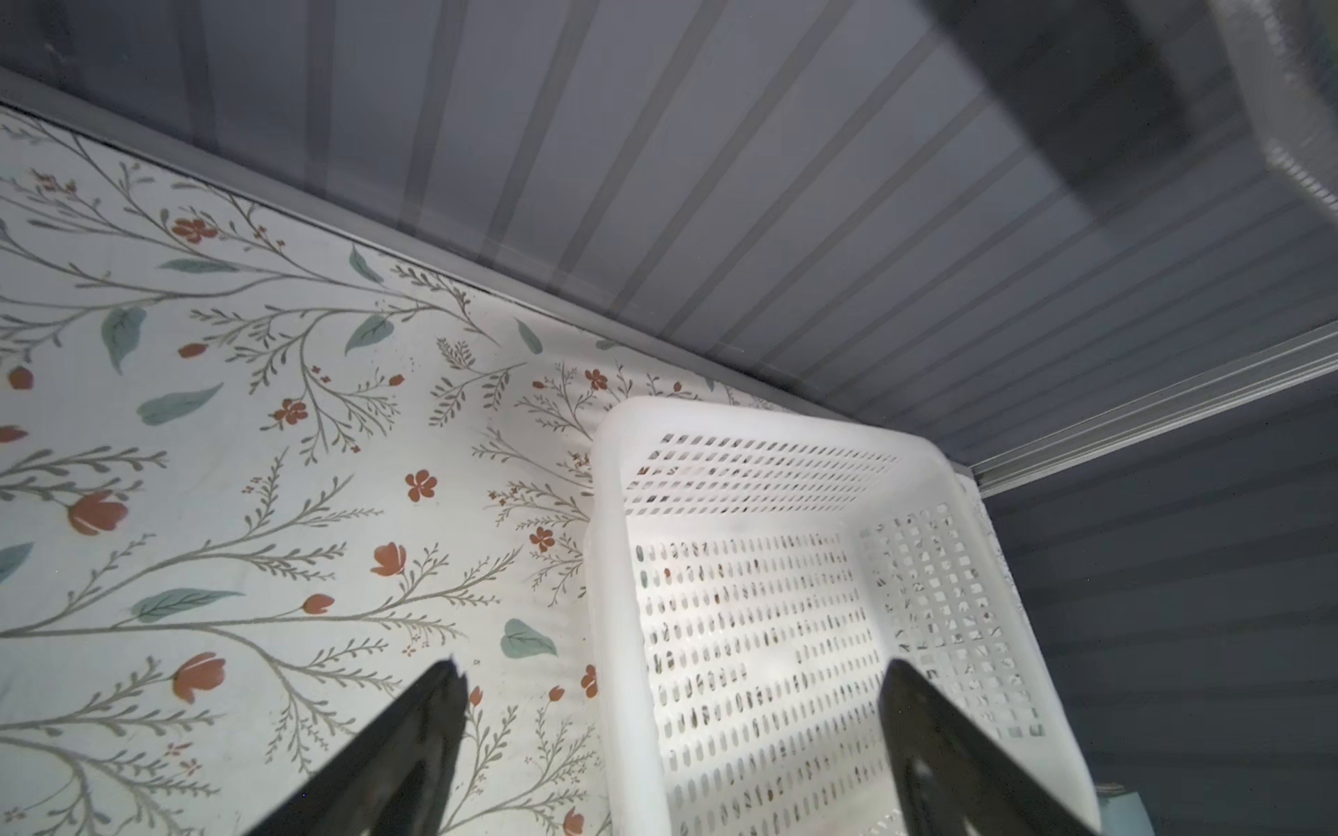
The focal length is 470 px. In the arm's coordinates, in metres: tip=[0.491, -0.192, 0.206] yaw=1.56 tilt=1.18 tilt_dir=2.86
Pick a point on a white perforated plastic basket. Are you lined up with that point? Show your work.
White perforated plastic basket: at (791, 555)
Where the gripper would land if it went straight down: (454, 738)
Offset right in the picture ≈ 0.239 m
Offset up in the picture ≈ 0.129 m
Picture right, in the arm's axes = (cos(yaw), sin(yaw)) = (cos(1.56), sin(1.56)) = (0.011, 1.000)
Picture up, in the arm's axes = (-sin(yaw), cos(yaw)) = (-1.000, 0.011)
Move = offset right × picture right + offset up × picture up = 0.239 × (0.011, 1.000) + 0.129 × (-1.000, 0.011) = (-0.126, 0.240) m
Target = tip + move = (0.491, -0.192) + (-0.126, 0.240) = (0.365, 0.048) m
Distance to move = √((-0.126)² + 0.240²) = 0.271 m
Lined up (within 0.02 m)? 0.271 ≥ 0.02, so no
